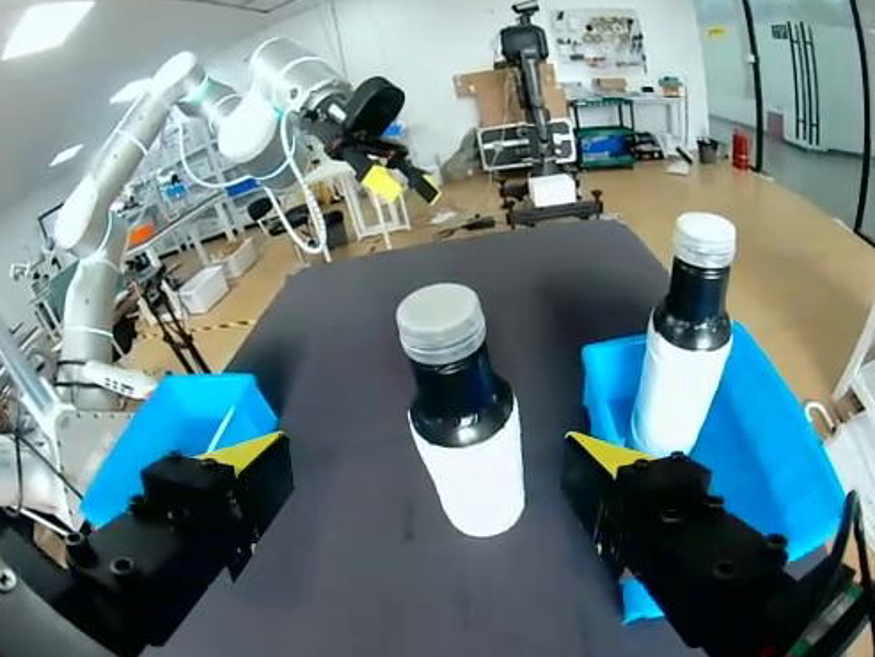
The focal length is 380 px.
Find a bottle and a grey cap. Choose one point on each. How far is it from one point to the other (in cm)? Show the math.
Bottle: at (465, 409), depth ~ 18.4 cm
Grey cap: at (441, 324), depth ~ 16.3 cm
Offset across the image ~ 4.5 cm
Depth offset = 18.4 - 16.3 = 2.1 cm
Distance = sqrt(offset across the image**2 + depth offset**2) = sqrt(4.5**2 + 2.1**2) = 5.0 cm
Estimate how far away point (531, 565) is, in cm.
22.3
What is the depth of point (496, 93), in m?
3.384
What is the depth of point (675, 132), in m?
3.492
